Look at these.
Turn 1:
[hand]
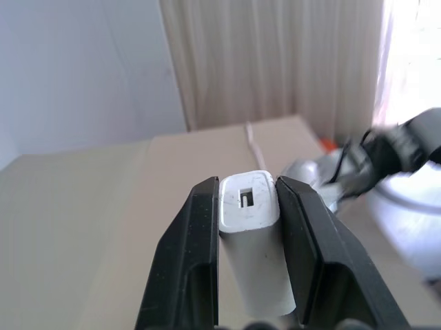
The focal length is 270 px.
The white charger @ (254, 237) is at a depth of 8.2 cm.
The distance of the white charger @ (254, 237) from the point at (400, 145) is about 33.6 cm.
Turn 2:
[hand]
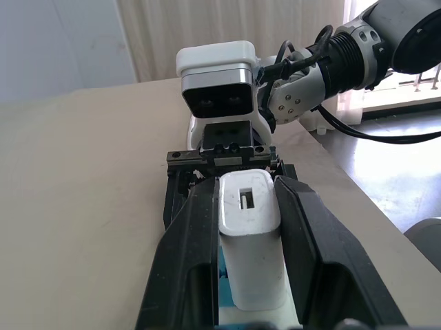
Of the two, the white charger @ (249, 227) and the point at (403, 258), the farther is the point at (403, 258).
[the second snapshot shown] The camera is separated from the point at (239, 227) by 8.8 cm.
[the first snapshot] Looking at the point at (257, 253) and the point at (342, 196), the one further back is the point at (342, 196).
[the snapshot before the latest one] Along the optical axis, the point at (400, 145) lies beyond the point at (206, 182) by 24.4 cm.
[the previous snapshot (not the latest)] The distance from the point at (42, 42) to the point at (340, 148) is 102.7 cm.
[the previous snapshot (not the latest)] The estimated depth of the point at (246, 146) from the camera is 62.6 cm.
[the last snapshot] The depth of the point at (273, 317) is 10.6 cm.
